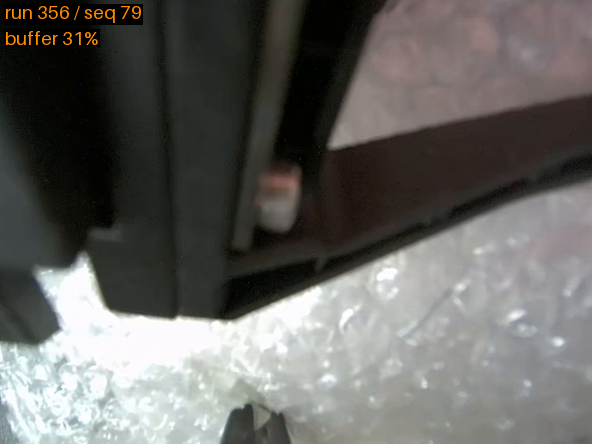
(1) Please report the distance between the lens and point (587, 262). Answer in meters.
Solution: 0.063 m
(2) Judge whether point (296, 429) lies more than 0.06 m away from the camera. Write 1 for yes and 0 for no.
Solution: 1
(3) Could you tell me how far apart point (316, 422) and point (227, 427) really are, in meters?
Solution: 0.021 m
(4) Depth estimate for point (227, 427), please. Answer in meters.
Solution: 0.081 m
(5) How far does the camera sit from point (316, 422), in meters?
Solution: 0.083 m
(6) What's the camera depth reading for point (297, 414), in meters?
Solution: 0.083 m
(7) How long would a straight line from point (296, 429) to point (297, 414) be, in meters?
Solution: 0.006 m
